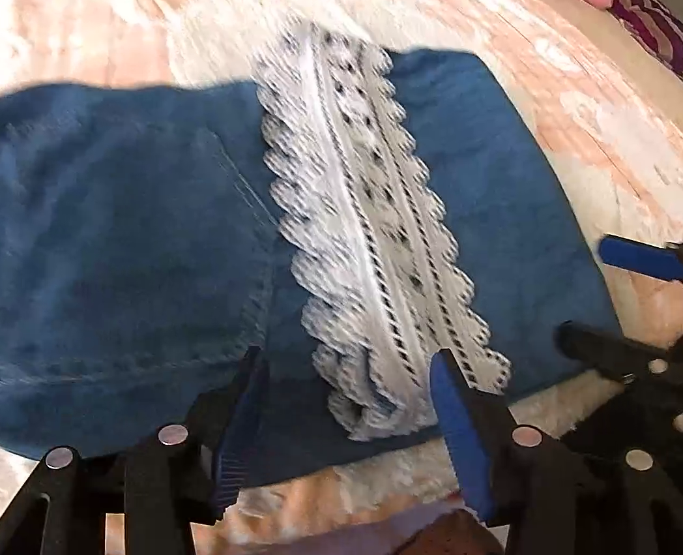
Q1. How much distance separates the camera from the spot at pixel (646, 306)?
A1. The spot at pixel (646, 306) sits about 22.4 centimetres away.

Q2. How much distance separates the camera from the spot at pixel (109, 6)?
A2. The spot at pixel (109, 6) sits about 22.9 centimetres away.

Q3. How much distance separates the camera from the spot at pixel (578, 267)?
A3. The spot at pixel (578, 267) sits about 19.8 centimetres away.

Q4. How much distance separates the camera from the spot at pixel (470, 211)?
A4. The spot at pixel (470, 211) sits about 19.3 centimetres away.

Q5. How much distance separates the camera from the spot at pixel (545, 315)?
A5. The spot at pixel (545, 315) sits about 17.8 centimetres away.

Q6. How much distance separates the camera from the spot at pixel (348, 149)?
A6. The spot at pixel (348, 149) sits about 16.5 centimetres away.

